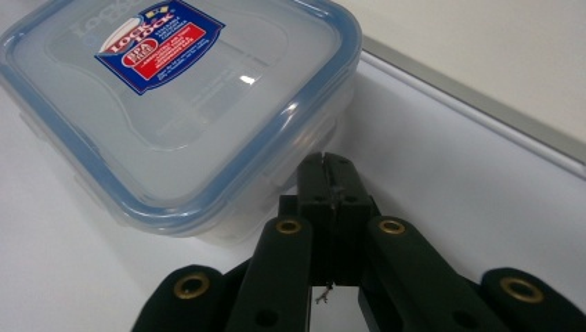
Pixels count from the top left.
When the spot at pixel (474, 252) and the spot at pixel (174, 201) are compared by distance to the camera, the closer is the spot at pixel (174, 201).
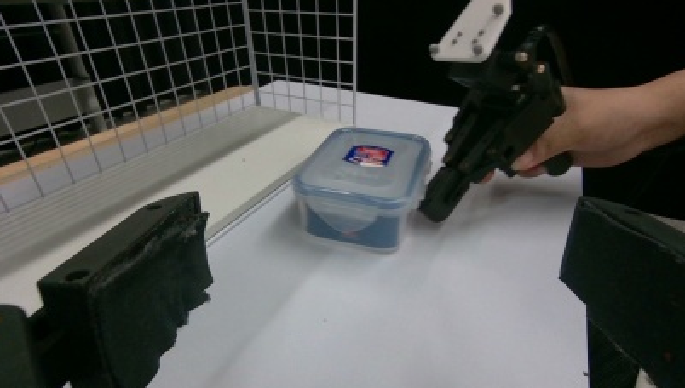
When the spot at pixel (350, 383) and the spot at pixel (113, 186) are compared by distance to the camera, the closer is the spot at pixel (350, 383).
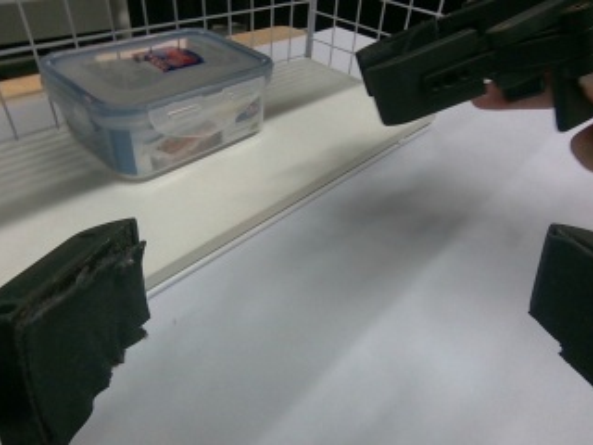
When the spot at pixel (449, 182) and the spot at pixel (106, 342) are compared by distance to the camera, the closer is the spot at pixel (106, 342).
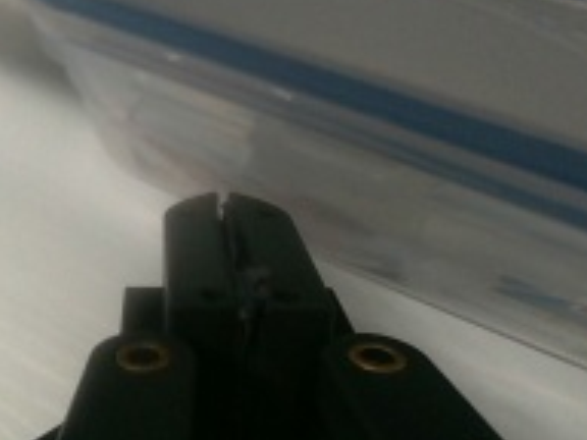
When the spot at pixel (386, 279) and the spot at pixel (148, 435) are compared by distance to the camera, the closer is the spot at pixel (148, 435).
